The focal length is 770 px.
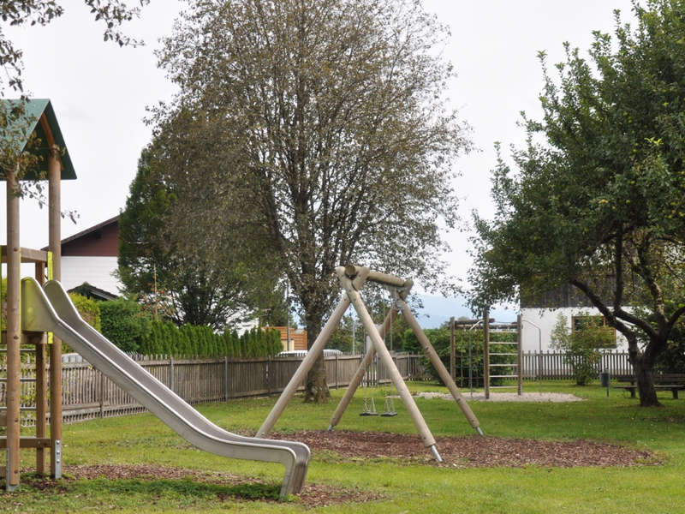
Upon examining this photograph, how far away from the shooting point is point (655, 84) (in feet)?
47.0

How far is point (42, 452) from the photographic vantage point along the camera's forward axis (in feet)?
27.3

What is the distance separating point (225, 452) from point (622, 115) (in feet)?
35.5

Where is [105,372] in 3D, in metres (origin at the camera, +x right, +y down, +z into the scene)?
(-2.37, 1.15, 7.73)

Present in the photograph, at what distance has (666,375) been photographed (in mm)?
20344

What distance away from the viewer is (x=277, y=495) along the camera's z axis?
297 inches

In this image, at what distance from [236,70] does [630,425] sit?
12.4m

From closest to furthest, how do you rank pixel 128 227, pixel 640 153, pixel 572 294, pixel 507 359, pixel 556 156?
pixel 640 153
pixel 556 156
pixel 572 294
pixel 507 359
pixel 128 227

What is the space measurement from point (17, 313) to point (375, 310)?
1389 cm

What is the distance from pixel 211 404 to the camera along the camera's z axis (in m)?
20.9

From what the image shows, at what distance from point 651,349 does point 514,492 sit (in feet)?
39.0

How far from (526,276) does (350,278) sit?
20.3 feet

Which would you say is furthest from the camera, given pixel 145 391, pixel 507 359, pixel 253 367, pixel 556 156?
pixel 507 359

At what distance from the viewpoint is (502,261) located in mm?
16812

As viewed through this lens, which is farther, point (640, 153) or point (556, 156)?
point (556, 156)

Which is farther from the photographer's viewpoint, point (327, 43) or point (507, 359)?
point (507, 359)

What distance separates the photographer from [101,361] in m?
7.74

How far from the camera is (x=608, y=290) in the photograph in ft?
65.9

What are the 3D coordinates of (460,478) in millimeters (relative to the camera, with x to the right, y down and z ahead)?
(1367, 2571, 8961)

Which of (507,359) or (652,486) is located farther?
(507,359)

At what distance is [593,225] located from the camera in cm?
1443

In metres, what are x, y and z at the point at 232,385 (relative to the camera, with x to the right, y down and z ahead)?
(-3.25, 3.80, 22.77)

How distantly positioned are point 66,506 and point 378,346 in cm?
529
